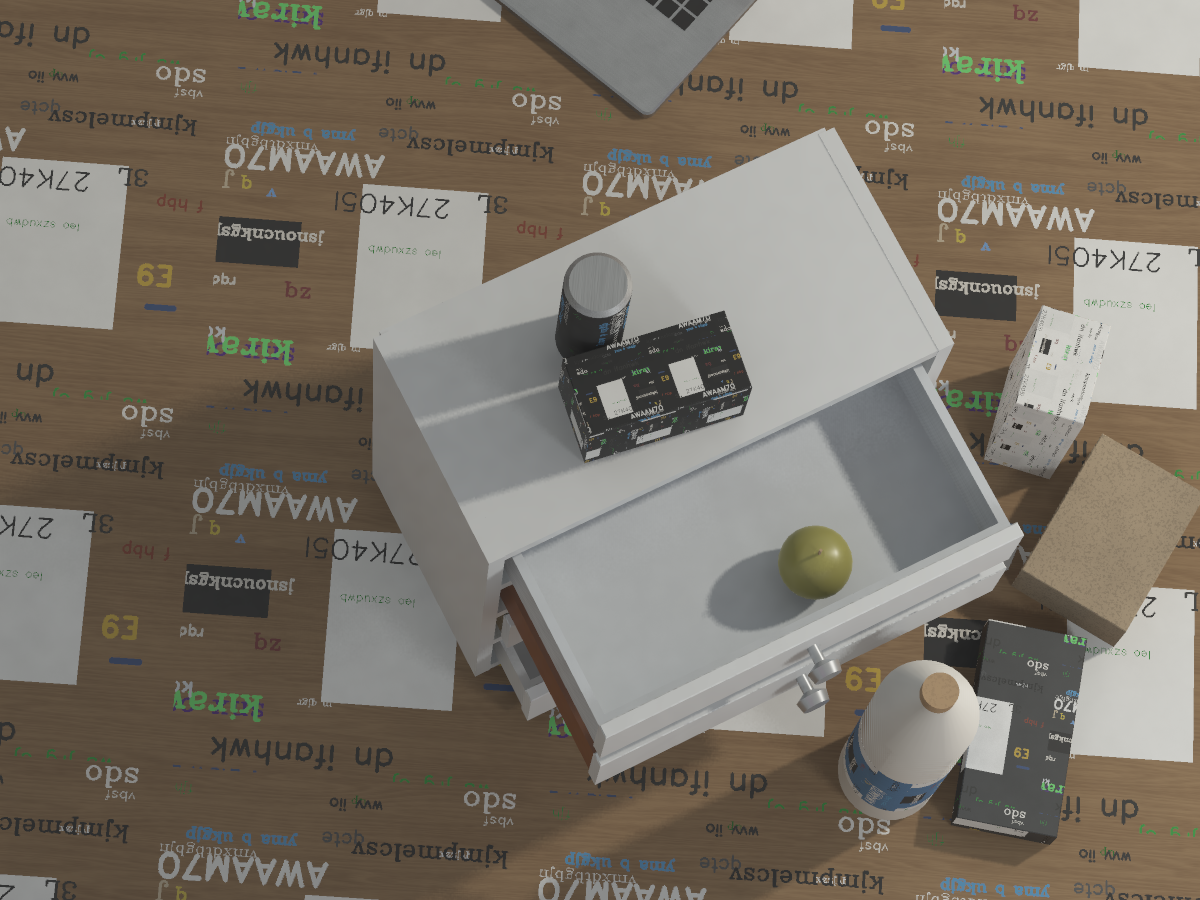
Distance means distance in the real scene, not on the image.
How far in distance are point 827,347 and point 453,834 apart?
576 mm

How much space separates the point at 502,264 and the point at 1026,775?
2.171 feet

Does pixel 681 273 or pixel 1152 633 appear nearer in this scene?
pixel 681 273

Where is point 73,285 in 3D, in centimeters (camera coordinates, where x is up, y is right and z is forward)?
(14.8, -47.5, 329.0)

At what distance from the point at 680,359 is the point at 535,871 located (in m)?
0.56

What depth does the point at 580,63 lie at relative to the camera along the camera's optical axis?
11.063ft

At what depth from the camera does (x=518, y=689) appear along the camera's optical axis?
3165mm

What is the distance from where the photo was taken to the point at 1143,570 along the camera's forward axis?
3.21 metres

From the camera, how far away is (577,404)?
281.7cm

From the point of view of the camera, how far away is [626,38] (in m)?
3.38

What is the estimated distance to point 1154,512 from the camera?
3.23 meters

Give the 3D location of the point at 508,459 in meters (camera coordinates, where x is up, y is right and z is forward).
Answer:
(-0.007, -0.072, 2.870)

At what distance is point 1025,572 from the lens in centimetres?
320.9

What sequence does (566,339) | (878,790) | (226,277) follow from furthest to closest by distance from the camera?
1. (226,277)
2. (878,790)
3. (566,339)

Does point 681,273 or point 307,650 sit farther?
point 307,650

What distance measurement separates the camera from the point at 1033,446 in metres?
3.22

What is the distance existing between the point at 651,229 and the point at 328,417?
464 millimetres
